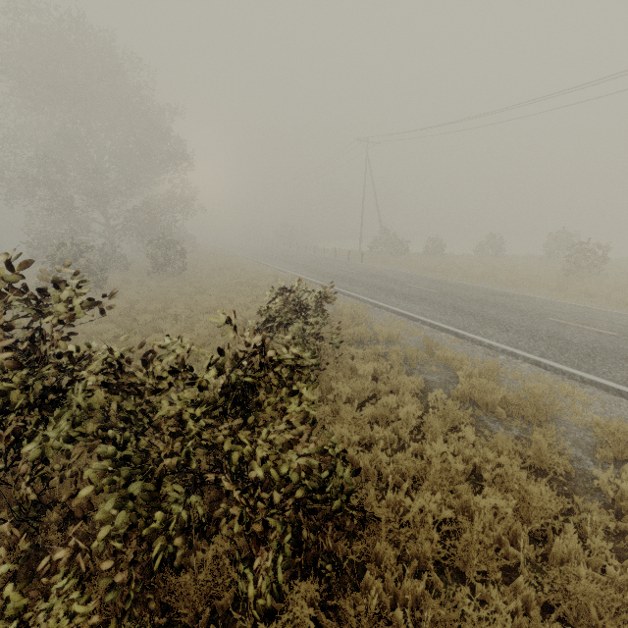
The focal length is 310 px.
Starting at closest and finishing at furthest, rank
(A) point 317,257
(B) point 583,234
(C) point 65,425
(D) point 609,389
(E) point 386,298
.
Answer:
(C) point 65,425 → (D) point 609,389 → (E) point 386,298 → (A) point 317,257 → (B) point 583,234

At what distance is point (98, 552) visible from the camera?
158 inches

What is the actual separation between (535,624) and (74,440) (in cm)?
485

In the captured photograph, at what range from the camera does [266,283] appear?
1834 centimetres

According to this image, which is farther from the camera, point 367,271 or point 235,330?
point 367,271

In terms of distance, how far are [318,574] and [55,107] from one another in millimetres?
30300

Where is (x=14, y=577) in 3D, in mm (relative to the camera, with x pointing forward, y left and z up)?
(3338, 3187, -2801)

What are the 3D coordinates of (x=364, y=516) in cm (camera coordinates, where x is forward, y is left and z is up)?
(362, -58, -234)

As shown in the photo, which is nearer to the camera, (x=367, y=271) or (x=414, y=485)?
(x=414, y=485)

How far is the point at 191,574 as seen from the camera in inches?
132

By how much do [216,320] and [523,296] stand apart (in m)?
16.1

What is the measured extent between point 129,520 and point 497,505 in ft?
14.6

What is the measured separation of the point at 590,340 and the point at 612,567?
794 centimetres

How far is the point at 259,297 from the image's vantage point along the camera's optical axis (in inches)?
653

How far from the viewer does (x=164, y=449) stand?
296 cm

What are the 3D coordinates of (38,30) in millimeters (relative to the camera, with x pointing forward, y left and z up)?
(20891, 18312, 18834)

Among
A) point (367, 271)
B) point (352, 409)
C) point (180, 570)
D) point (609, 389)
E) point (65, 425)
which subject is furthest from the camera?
point (367, 271)

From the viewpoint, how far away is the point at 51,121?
26078 millimetres

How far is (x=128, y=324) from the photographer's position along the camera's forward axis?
1152cm

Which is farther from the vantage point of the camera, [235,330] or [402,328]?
[402,328]

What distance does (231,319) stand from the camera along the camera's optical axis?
3.43m

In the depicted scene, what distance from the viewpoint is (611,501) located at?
15.0ft
